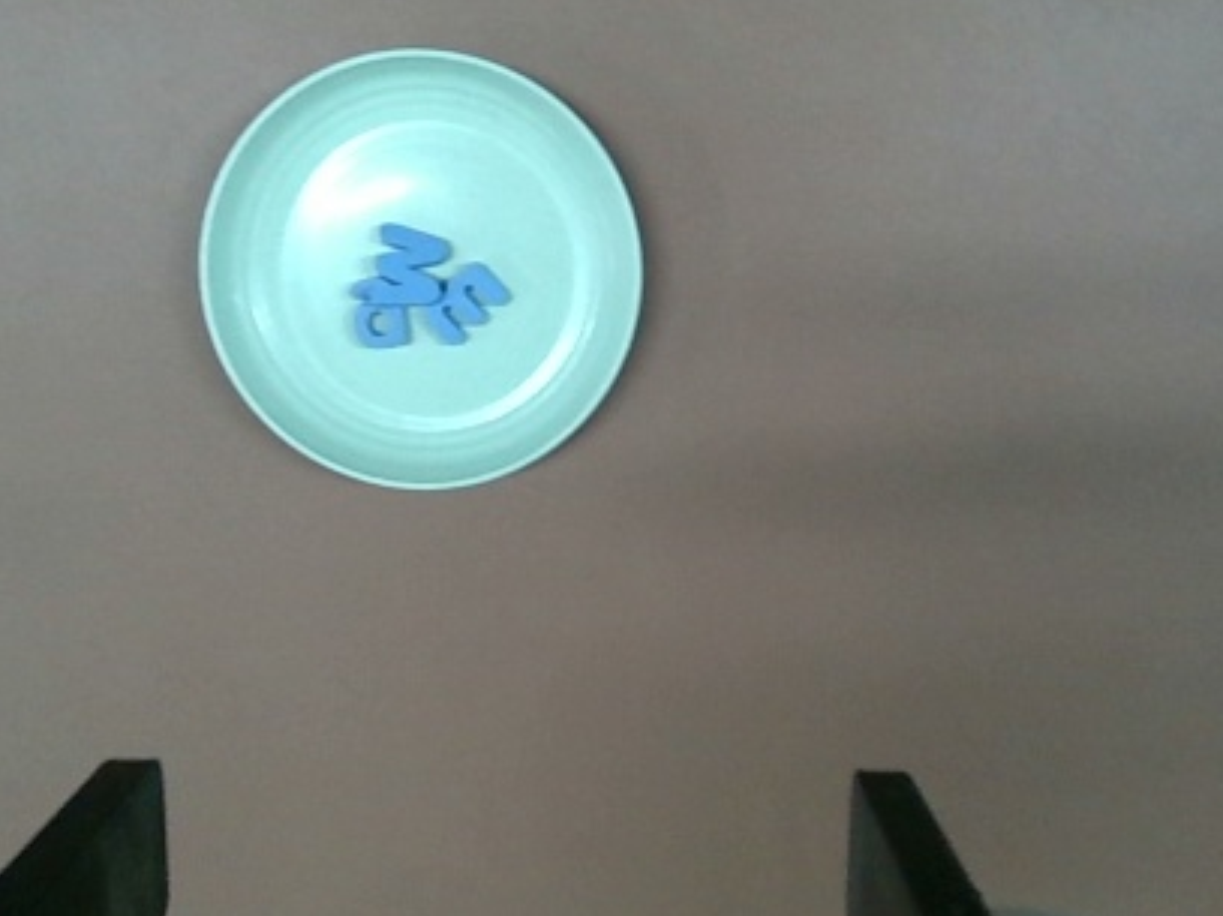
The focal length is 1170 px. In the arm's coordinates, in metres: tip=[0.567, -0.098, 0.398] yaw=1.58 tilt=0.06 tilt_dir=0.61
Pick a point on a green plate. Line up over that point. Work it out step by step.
Green plate: at (289, 163)
Where the gripper would land: (535, 408)
Gap right in the picture ≈ -0.110 m
Gap up in the picture ≈ 0.116 m
Picture right, in the arm's axes = (cos(yaw), sin(yaw)) = (cos(1.58), sin(1.58)) = (-0.009, 1.000)
Picture up, in the arm's axes = (-sin(yaw), cos(yaw)) = (-1.000, -0.009)
Move = gap right · picture right + gap up · picture up = -0.110 · (-0.009, 1.000) + 0.116 · (-1.000, -0.009) = (-0.115, -0.111) m
New position = tip + move = (0.567, -0.098) + (-0.115, -0.111) = (0.452, -0.209) m
Length of the move = √((-0.115)² + (-0.111)²) = 0.160 m
Already lined up (within 0.02 m)? 0.160 ≥ 0.02, so no
